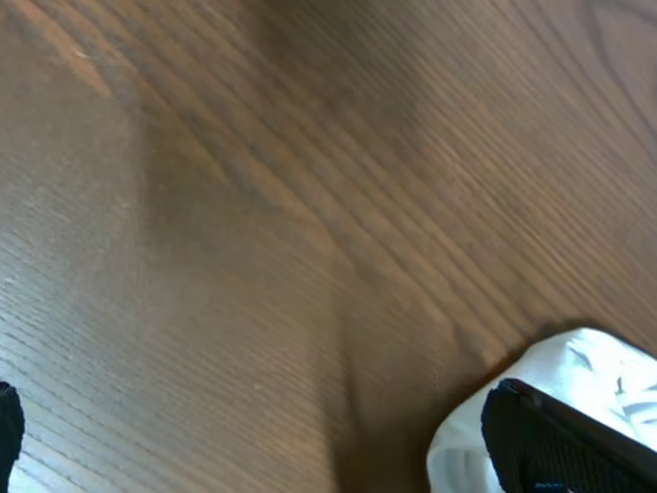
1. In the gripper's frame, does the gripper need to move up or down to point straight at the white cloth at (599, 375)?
down
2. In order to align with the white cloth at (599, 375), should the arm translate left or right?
right
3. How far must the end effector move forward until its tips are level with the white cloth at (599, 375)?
approx. 0.176 meters
